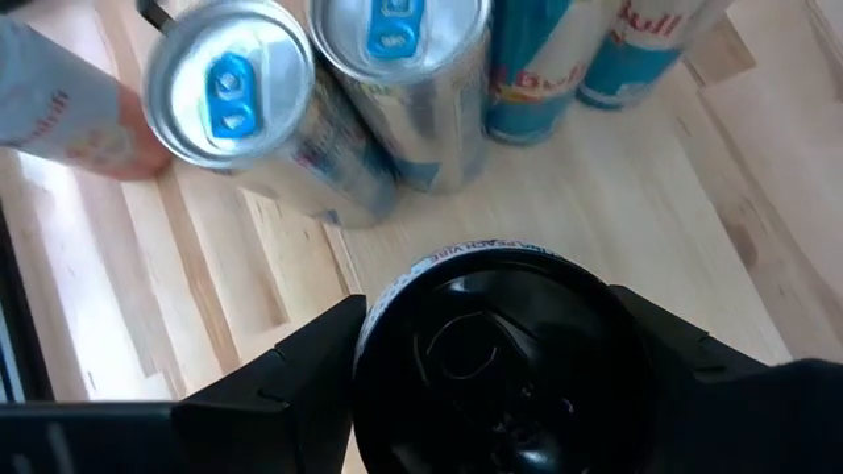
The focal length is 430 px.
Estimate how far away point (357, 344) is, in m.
0.08
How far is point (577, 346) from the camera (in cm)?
7.7
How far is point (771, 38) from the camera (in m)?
0.28
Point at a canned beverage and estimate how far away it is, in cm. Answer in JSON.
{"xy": [71, 112], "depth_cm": 23.6}
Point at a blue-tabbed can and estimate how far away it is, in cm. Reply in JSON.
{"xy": [656, 25], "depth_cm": 16.1}
